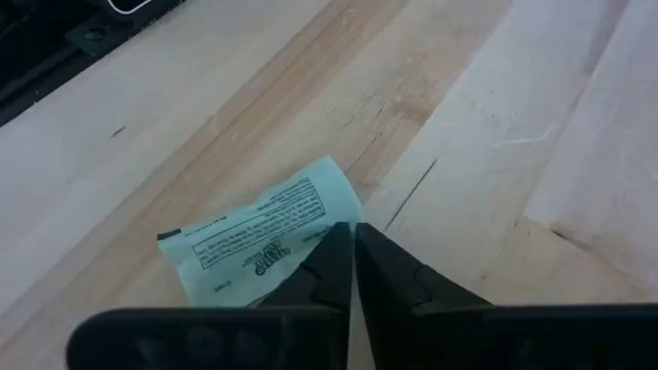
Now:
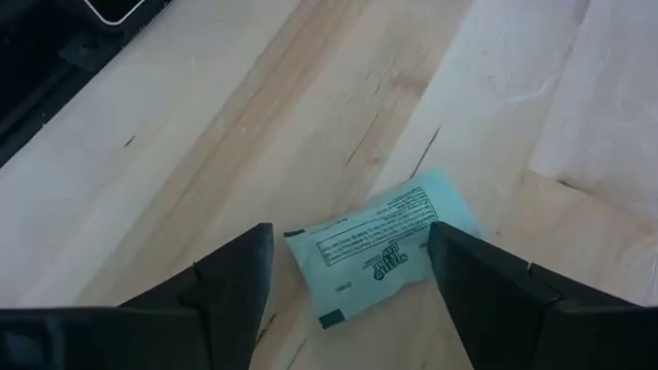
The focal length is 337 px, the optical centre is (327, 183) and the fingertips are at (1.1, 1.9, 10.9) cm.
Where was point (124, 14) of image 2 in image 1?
[137, 5]
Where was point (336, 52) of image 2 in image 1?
[343, 70]
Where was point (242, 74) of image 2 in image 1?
[245, 80]
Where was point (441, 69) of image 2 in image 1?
[445, 102]
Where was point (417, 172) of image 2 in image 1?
[407, 202]
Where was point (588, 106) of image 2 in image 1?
[590, 159]
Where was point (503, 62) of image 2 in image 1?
[509, 103]
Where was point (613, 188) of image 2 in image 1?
[609, 246]
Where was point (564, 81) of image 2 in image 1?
[568, 132]
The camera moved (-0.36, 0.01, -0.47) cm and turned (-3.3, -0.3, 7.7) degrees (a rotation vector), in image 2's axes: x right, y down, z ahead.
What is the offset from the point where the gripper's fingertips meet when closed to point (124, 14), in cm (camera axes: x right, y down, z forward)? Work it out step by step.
In image 1: (137, 5)
Lens distortion: small
With the camera's turn undone = (137, 5) rotated by (3.3, 0.3, -7.7) degrees = (110, 8)
Shift in x = 110 - 124 = -14 px
Pixels from centre = 110 - 327 = -217 px
Depth = (focal length × move right - pixels from centre × move ahead) / shift = (337 × (-0.36) - (-217) × (-0.47)) / (-14) = (-121.32 - 101.99) / (-14) = -223.31 / (-14) = 16.0 cm
Right of the camera ≈ -9.8 cm
Down from the camera ≈ -8.2 cm
From the fingertips = (right, down, depth) - fingertips = (-9.8, -8.2, 16.0) - (1.1, 1.9, 10.9) = (-10.9, -10.1, 5.1) cm
Between the fingers? no
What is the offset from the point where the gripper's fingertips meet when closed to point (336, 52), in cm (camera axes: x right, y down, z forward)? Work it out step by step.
In image 1: (343, 70)
Lens distortion: small
With the camera's turn undone = (343, 70) rotated by (3.3, 0.3, -7.7) degrees = (328, 47)
Shift in x = 328 - 336 = -8 px, too small to triangulate
Estimated depth ≈ 14.8 cm
Right of the camera = (x - centre x) × depth / focal length = (336 - 327) × 14.8 / 337 = 0.4 cm
Down from the camera = (y - centre y) × depth / focal length = (52 - 183) × 14.8 / 337 = -5.8 cm
From the fingertips = (right, down, depth) - fingertips = (0.4, -5.8, 14.8) - (1.1, 1.9, 10.9) = (-0.7, -7.7, 3.9) cm
Between the fingers? no
